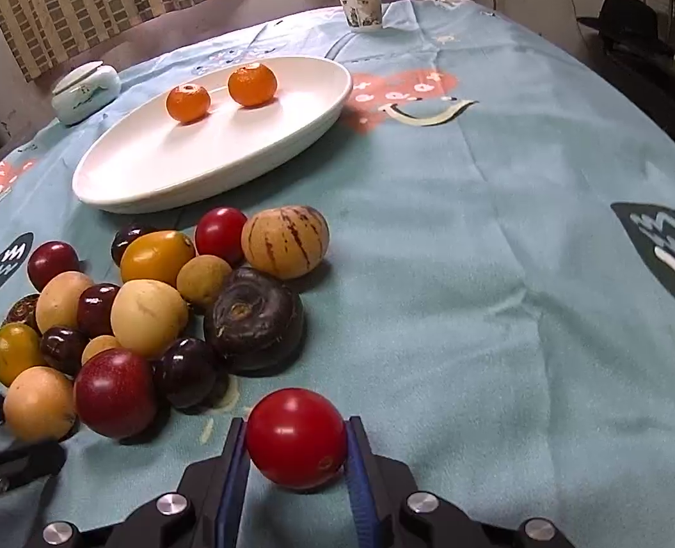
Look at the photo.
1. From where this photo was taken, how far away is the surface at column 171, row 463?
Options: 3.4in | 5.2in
5.2in
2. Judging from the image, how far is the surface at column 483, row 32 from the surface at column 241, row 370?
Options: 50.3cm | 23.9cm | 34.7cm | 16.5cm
50.3cm
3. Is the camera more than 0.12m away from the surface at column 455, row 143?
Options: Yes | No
Yes
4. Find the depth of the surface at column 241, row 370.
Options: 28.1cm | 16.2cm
16.2cm
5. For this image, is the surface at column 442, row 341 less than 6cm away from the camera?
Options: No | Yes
No
